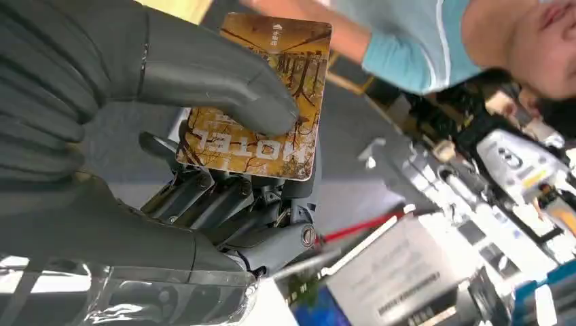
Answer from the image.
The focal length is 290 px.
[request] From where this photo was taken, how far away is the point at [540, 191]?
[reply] 146 centimeters
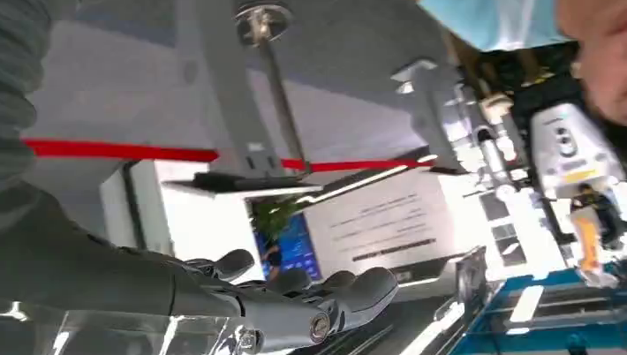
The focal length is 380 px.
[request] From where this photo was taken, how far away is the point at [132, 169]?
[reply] 355 centimeters
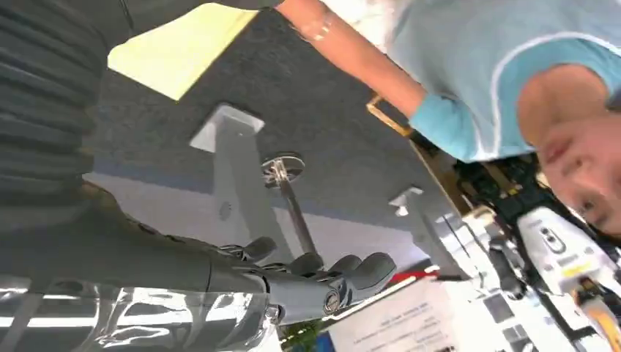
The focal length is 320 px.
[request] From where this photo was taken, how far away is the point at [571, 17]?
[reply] 51 centimeters
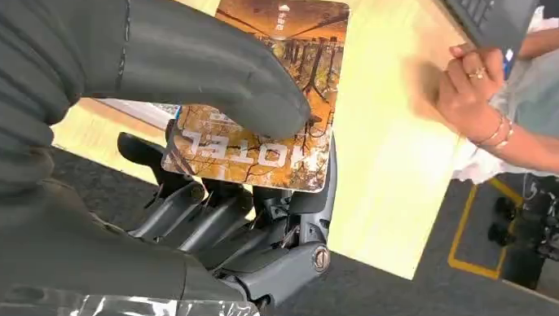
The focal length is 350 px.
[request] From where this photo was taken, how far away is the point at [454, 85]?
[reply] 45 centimeters
